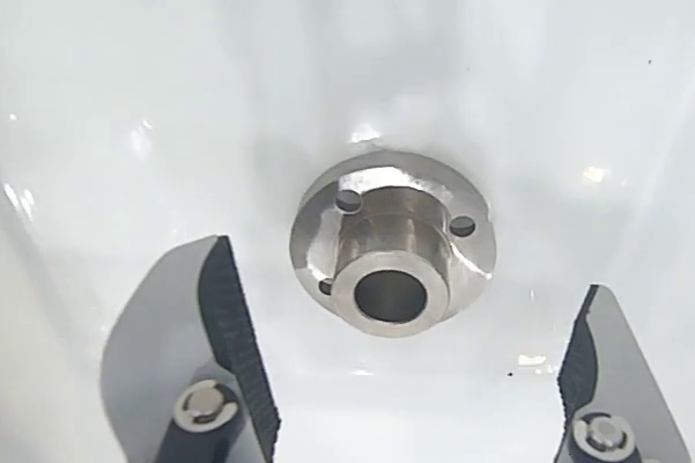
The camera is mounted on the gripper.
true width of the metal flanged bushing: 53 mm
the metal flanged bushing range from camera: 133 mm
